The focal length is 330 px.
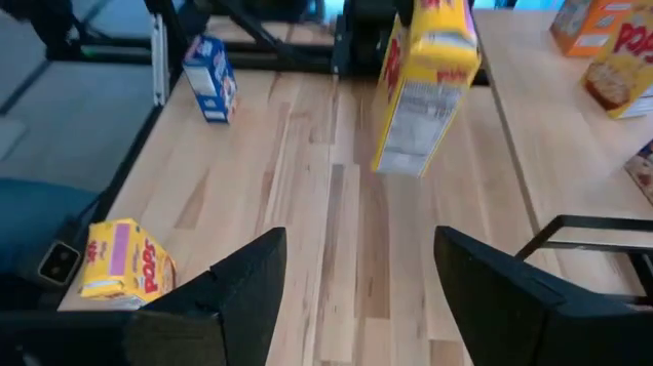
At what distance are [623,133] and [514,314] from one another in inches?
16.88

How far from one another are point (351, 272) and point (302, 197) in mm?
135

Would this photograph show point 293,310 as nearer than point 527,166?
No

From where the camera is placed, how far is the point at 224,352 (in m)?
0.06

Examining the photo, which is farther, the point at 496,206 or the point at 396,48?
the point at 496,206

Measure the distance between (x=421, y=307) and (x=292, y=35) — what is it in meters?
0.61

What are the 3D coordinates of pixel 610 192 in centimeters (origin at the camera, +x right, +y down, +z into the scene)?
(28.1, 0.9, 32.1)

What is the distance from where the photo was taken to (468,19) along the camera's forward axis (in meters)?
0.18

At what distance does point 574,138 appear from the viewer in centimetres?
36.2

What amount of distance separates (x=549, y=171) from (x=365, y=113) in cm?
32.8

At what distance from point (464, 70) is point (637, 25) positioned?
313 millimetres

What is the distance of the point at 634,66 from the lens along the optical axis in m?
0.34

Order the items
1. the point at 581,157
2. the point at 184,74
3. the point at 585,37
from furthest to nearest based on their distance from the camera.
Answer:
the point at 184,74 → the point at 585,37 → the point at 581,157

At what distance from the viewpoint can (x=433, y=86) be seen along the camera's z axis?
0.19 meters

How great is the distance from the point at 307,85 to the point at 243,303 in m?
0.61

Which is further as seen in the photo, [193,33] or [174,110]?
[193,33]

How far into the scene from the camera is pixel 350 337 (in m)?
0.39

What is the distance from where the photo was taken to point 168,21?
60.4 centimetres

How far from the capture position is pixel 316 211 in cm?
48.5

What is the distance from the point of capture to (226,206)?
494mm

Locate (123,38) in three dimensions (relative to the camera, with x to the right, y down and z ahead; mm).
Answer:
(-433, -309, 714)

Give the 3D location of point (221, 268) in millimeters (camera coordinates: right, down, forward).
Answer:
(-24, 19, 76)

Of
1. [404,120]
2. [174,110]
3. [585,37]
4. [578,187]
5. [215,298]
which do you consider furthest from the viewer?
[174,110]
